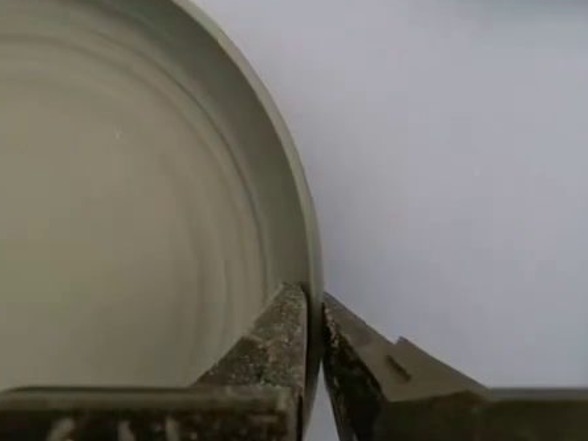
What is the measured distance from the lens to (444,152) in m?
0.130

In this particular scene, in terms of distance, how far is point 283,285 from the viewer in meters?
0.105

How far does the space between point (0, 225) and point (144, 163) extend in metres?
0.046

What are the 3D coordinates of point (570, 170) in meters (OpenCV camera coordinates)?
(0.081, -0.015, 0.132)

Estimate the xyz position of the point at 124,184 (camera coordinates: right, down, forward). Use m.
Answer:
(-0.049, -0.011, 0.121)

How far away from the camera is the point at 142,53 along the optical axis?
121 millimetres

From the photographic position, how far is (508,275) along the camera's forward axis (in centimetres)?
12.8

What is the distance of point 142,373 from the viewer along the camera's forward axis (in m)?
0.121

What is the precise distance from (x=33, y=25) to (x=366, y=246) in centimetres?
11.5

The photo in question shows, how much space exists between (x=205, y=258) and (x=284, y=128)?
4.3 cm

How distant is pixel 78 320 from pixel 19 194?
1.59 inches

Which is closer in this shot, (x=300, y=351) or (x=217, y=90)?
(x=300, y=351)

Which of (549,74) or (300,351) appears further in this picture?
(549,74)

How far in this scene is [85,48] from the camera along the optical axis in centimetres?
12.0

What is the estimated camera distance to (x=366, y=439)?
0.066 m

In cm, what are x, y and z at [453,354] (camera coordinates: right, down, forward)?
(4.5, 3.8, 12.5)

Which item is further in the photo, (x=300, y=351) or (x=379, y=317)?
(x=379, y=317)

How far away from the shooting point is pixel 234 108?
121 mm

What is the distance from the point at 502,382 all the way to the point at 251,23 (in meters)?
0.128

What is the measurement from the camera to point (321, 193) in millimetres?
127

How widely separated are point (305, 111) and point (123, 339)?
86 mm
